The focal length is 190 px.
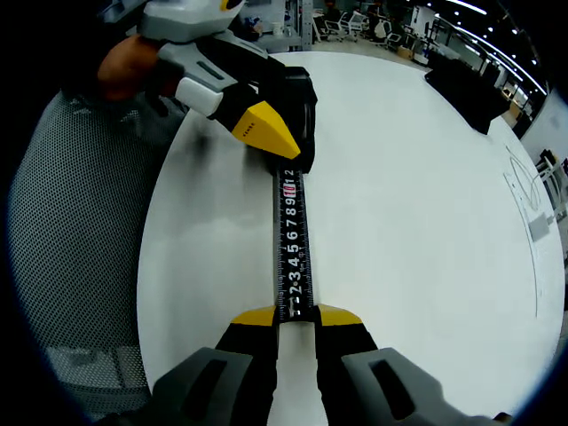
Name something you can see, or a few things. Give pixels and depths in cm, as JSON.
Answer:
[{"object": "blade", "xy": [295, 240], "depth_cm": 13.5}, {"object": "tape measure", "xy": [289, 98], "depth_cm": 12.0}]

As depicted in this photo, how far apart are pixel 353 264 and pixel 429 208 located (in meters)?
0.11

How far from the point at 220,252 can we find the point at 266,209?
5.4 cm

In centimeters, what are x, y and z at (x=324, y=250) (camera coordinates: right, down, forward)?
(2.6, 2.6, 14.5)

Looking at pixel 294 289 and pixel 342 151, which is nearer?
pixel 294 289

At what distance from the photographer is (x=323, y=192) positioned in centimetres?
16.7

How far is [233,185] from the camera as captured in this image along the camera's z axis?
174mm

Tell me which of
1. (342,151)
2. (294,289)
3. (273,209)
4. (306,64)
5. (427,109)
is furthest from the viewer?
(306,64)

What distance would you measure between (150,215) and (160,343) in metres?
0.13

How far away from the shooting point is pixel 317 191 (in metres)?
0.17

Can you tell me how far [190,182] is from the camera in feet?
0.59

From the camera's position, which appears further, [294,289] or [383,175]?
[383,175]

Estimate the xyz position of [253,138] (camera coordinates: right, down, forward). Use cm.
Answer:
(-2.6, -5.4, 11.9)

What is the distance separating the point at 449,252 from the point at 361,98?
25.1cm

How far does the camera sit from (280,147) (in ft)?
0.41

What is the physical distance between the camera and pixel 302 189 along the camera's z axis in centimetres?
15.2

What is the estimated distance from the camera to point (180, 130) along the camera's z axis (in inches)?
8.84

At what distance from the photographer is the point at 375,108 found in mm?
227
